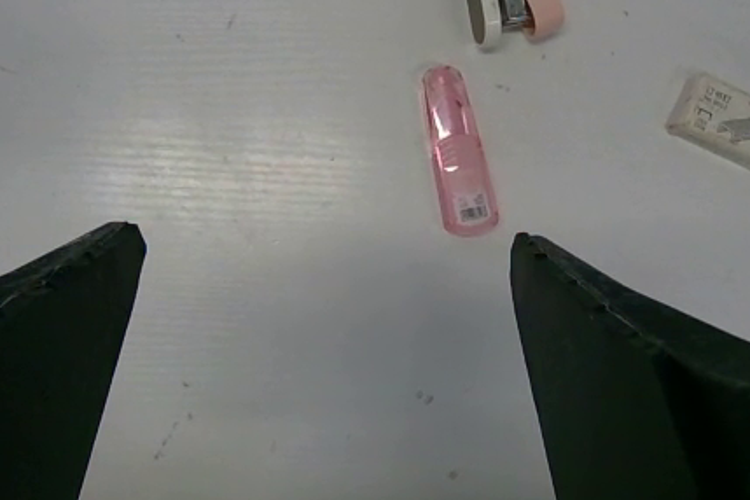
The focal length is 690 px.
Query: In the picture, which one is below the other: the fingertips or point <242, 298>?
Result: Point <242, 298>
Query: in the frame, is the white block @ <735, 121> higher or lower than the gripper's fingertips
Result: Higher
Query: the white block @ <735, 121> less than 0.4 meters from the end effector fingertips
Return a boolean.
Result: True
